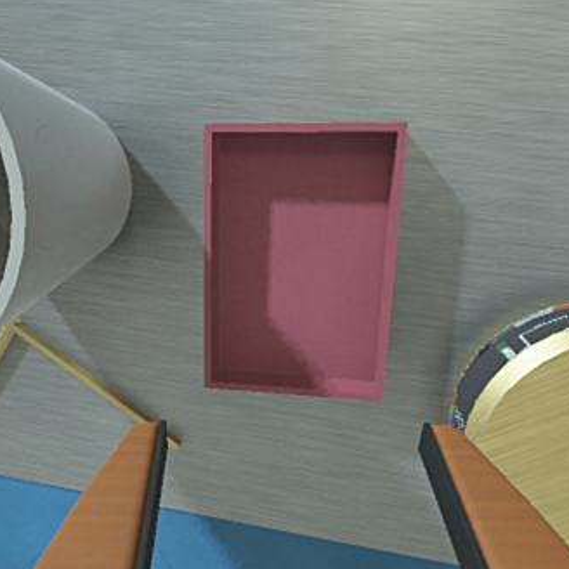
What left-right shift would put the TCP in line with the hex key (inches)? Answer in JSON. Use signs: + is right.
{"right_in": -3.1}
Estimate depth: the hex key. (in inches) Answer in JSON.
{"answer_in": 9.8}
How much left-right adjustment before the fingers are lined up with the tray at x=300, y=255 (inches)? Answer in JSON. Use signs: + is right.
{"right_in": 0.5}
